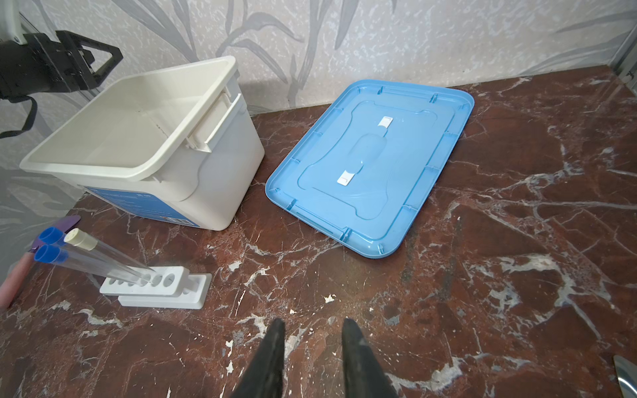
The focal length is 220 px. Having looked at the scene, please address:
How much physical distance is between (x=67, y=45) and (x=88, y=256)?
0.28 m

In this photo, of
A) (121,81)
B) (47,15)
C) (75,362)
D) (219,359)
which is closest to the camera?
(219,359)

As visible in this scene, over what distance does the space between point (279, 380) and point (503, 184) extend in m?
0.36

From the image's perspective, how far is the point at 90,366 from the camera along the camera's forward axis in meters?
0.33

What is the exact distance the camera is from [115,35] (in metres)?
0.53

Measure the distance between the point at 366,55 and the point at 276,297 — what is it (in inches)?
18.15

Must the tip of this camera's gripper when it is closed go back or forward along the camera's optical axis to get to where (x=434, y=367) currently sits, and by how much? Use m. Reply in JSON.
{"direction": "forward", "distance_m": 0.129}

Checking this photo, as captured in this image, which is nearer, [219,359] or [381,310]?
[381,310]

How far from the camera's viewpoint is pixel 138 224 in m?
0.47

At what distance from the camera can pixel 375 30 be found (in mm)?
426

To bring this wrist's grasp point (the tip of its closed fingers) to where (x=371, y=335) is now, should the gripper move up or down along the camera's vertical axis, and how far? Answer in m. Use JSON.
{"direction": "down", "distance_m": 0.091}

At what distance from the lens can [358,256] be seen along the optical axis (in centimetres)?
30.4

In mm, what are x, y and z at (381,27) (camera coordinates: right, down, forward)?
(134, -304, 419)

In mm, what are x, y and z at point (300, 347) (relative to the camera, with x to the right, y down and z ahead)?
(-11, 163, 264)

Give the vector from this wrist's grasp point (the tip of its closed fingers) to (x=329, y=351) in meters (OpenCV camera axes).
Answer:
(0.023, 0.110, 0.160)

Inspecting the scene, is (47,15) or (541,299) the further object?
(47,15)

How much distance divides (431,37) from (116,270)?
0.61 meters

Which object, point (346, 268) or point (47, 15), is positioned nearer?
point (346, 268)

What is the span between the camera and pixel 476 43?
410 millimetres

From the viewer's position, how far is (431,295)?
25.7 centimetres

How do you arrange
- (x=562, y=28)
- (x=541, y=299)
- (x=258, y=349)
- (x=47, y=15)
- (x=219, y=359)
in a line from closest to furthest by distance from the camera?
1. (x=258, y=349)
2. (x=541, y=299)
3. (x=219, y=359)
4. (x=562, y=28)
5. (x=47, y=15)

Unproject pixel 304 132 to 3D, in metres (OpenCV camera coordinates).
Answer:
(-0.013, -0.137, 0.483)

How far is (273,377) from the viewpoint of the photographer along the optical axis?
2.79 inches

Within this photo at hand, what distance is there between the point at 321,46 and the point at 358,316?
47.3 centimetres

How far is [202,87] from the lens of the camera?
40.9 cm

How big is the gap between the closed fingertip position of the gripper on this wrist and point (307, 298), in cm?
21.0

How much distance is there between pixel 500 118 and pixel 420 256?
0.27 meters
